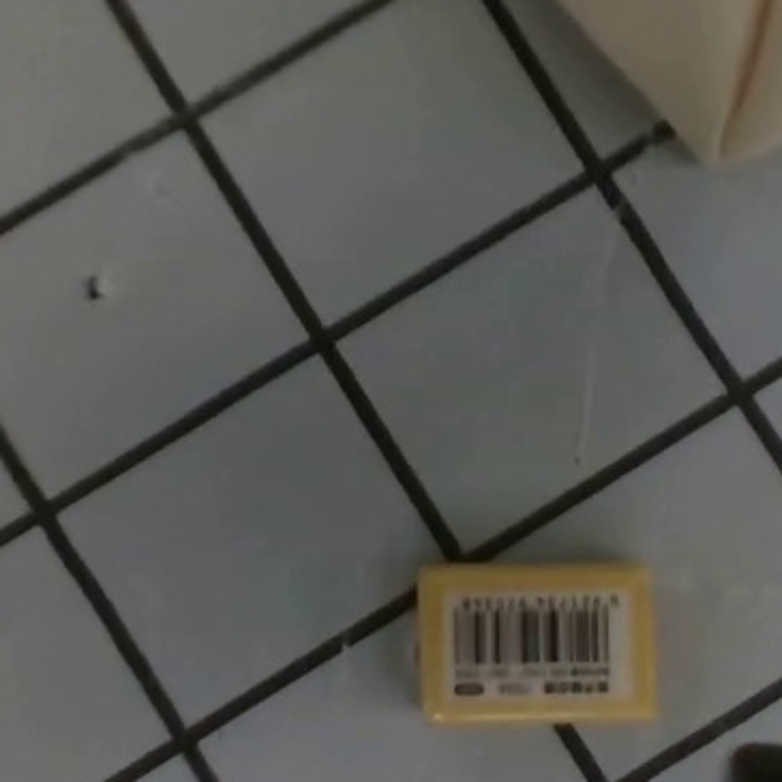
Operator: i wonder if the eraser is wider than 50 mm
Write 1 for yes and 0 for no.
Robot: 0
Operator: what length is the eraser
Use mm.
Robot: 34 mm
